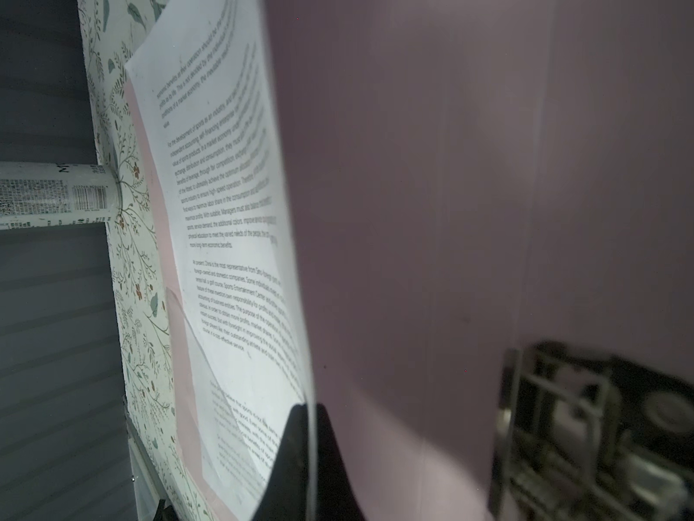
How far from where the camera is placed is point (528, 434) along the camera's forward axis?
78 millimetres

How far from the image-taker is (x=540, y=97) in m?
0.065

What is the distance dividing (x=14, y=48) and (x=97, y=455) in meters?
0.568

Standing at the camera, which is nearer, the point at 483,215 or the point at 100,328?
the point at 483,215

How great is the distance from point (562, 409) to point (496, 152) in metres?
0.056

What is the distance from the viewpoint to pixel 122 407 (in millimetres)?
469

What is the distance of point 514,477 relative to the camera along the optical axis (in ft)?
0.268

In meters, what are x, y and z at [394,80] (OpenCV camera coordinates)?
(0.013, -0.046, 0.082)

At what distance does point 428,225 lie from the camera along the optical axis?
0.278 ft

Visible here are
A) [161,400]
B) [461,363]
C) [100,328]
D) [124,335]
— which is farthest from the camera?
[100,328]

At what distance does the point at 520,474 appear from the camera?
0.264ft

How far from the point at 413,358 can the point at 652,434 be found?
49 millimetres

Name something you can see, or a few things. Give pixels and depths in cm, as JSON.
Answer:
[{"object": "can", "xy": [11, 196], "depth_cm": 21.5}]

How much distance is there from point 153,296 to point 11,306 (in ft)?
0.831

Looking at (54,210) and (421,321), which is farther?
(54,210)

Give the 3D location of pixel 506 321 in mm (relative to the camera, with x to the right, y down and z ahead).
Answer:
(38, 14, 78)

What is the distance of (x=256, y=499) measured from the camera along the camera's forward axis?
178 mm

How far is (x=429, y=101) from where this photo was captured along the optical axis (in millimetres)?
78
